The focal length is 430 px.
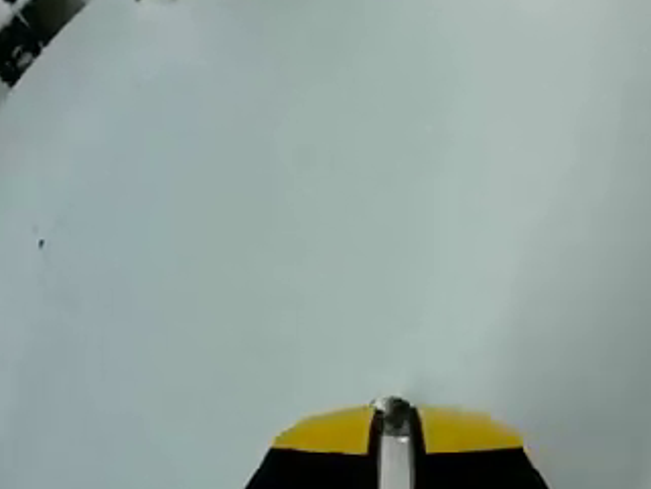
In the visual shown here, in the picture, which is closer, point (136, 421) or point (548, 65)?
point (136, 421)

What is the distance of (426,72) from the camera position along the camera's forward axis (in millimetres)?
323

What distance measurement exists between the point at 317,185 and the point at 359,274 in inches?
3.07

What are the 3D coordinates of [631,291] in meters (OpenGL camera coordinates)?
(0.168, -0.029, -0.193)

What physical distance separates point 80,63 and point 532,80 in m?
0.71

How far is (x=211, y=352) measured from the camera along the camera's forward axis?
263mm

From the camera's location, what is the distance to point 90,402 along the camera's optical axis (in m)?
0.28

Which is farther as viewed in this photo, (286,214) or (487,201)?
(286,214)

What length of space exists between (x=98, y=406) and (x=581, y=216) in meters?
0.35

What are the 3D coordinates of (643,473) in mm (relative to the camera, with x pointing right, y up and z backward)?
(152, -120, -147)

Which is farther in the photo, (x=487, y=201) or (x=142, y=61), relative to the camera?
(x=142, y=61)

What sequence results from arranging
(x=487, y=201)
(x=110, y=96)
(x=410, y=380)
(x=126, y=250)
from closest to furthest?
(x=410, y=380) < (x=487, y=201) < (x=126, y=250) < (x=110, y=96)

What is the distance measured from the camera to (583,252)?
214mm

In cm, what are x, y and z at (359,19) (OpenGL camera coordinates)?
(2.9, 22.8, -39.3)

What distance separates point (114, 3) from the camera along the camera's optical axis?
2.465ft

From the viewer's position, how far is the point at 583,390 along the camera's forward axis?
0.18m

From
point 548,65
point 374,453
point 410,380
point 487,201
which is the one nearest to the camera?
point 374,453

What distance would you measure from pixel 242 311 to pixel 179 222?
10.4 cm

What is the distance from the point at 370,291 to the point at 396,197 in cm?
6.5

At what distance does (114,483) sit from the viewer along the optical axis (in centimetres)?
23.8

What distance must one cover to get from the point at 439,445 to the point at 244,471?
0.575ft

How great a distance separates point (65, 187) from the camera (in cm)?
42.1

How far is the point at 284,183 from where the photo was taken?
310 millimetres
